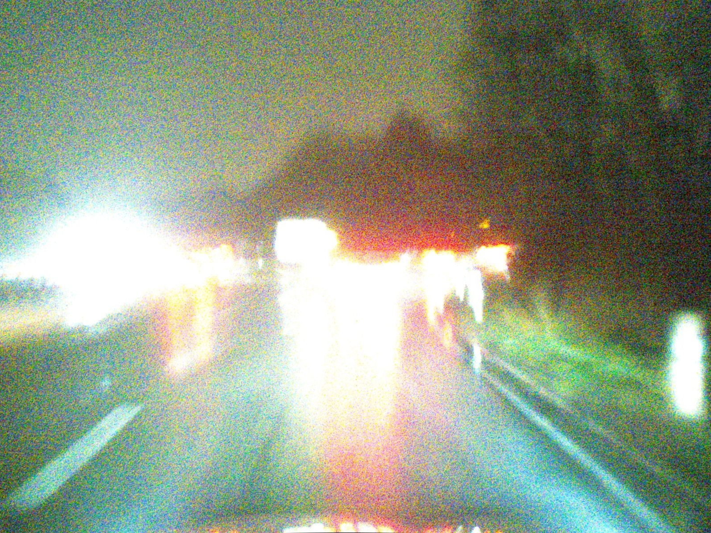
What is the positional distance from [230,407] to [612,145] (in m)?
14.7

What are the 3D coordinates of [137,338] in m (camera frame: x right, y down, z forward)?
(-4.03, 1.26, 13.21)

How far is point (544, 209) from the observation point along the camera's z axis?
25.9 metres

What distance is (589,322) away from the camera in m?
13.8

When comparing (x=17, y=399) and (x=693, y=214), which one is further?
(x=693, y=214)

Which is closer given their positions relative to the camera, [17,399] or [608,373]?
[17,399]

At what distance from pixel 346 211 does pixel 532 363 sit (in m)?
32.1

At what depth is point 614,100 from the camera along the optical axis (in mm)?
23878

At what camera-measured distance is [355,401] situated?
7.59m

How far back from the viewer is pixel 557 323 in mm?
14138

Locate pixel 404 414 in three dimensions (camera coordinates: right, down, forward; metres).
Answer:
(0.48, 1.37, 7.02)

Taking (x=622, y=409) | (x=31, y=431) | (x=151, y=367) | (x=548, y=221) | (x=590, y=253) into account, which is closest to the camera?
(x=31, y=431)

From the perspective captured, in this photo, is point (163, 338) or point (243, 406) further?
point (163, 338)

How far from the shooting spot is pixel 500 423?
677 centimetres

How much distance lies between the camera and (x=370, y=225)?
4213 cm

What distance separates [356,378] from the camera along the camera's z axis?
368 inches

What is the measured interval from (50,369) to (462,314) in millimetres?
11441

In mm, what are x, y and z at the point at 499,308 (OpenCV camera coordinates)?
(4024, 1114, 20126)

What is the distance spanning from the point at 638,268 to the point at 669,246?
1140mm

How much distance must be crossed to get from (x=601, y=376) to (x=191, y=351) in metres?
6.18

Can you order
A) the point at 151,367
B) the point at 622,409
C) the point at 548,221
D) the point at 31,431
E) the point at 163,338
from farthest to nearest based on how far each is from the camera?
the point at 548,221, the point at 163,338, the point at 151,367, the point at 622,409, the point at 31,431

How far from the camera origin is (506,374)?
31.4ft

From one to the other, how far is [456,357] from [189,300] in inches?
848
